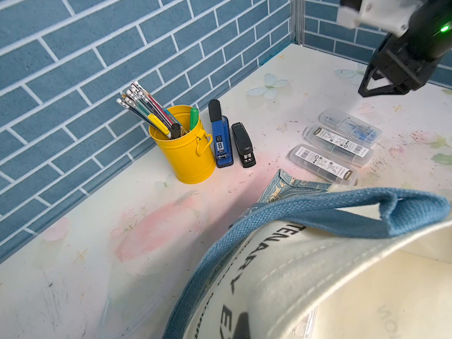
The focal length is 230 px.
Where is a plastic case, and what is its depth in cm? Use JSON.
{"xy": [335, 171], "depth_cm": 42.9}
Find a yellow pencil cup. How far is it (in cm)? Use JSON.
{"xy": [188, 152], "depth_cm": 42.4}
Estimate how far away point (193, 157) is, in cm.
43.6
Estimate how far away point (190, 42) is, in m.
0.529
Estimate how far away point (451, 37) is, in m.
0.240
